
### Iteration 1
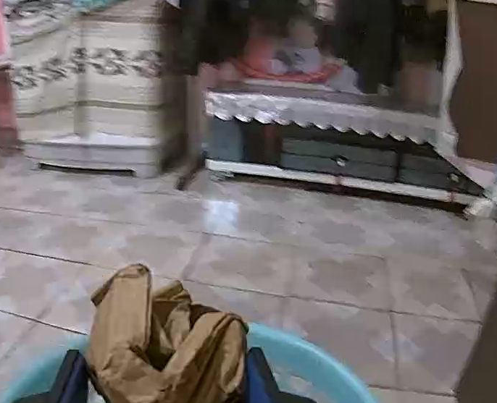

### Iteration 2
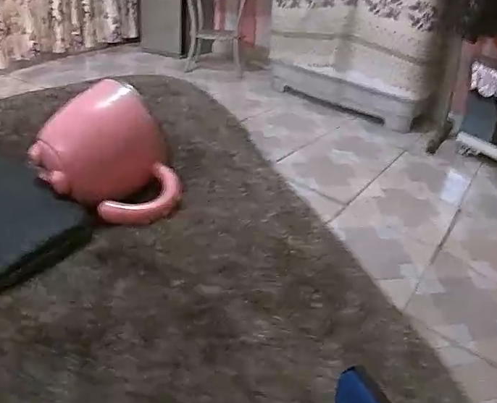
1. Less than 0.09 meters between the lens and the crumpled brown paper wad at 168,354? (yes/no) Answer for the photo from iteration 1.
No

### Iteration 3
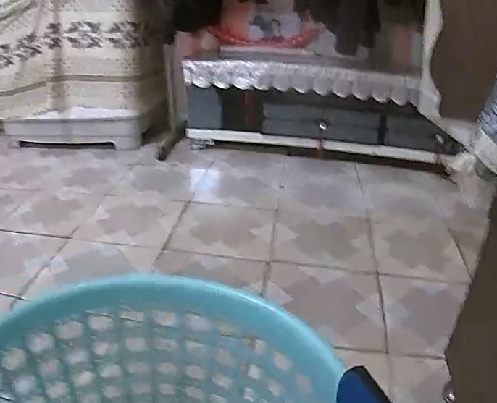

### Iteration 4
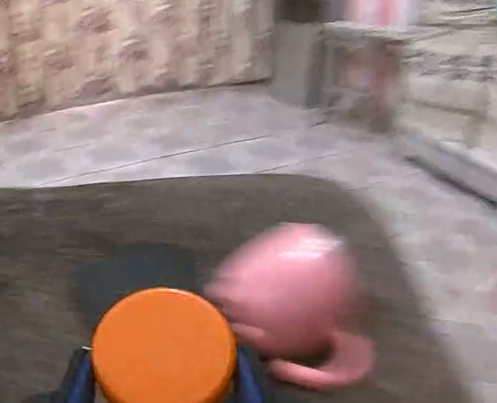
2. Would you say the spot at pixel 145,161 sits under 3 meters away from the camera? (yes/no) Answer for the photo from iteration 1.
Yes
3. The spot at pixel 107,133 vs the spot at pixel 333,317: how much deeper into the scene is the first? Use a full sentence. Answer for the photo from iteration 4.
Taking the spot at pixel 333,317 as the reference, the spot at pixel 107,133 is farther away by 1.76 meters.
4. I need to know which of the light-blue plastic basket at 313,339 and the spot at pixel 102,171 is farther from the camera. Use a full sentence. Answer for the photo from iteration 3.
Of the light-blue plastic basket at 313,339 and the spot at pixel 102,171, the more remote from the camera is the spot at pixel 102,171.
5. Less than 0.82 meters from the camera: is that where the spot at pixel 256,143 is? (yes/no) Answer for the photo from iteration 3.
No
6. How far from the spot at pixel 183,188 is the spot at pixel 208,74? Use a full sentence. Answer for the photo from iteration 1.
In the real scene, the spot at pixel 208,74 and the spot at pixel 183,188 are separated by 0.58 meters, point to point.
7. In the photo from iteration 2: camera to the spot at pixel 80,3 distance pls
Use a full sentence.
The spot at pixel 80,3 appears at a camera distance of 2.43 meters.
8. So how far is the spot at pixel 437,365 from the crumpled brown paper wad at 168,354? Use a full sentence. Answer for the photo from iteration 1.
A string stretched from the spot at pixel 437,365 to the crumpled brown paper wad at 168,354 would measure 1.06 meters.
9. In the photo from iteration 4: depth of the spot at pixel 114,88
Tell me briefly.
The depth of the spot at pixel 114,88 is 2.44 meters.
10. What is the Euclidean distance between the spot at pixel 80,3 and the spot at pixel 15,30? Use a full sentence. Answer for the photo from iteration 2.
The actual distance between the spot at pixel 80,3 and the spot at pixel 15,30 is close to 0.46 meters.
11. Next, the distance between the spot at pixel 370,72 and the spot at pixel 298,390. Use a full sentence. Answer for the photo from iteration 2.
Going straight from the spot at pixel 370,72 to the spot at pixel 298,390 covers 1.83 meters.
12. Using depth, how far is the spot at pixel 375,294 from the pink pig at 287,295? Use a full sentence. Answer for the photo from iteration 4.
The spot at pixel 375,294 and the pink pig at 287,295 are 0.11 meters apart.
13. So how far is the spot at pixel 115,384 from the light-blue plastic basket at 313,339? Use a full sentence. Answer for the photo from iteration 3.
The light-blue plastic basket at 313,339 lies at a distance from the spot at pixel 115,384 of about 0.16 meters.
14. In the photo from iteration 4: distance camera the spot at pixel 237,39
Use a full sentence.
Judging by eye, the spot at pixel 237,39 is 2.74 meters from the camera.
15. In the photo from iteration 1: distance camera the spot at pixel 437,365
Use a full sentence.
Measured from the camera, the spot at pixel 437,365 is 0.98 meters away.
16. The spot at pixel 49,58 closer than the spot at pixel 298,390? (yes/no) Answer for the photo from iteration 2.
No
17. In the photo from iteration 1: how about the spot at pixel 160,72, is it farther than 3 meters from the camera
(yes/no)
No
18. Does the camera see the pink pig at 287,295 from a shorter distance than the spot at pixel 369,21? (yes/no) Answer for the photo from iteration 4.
Yes
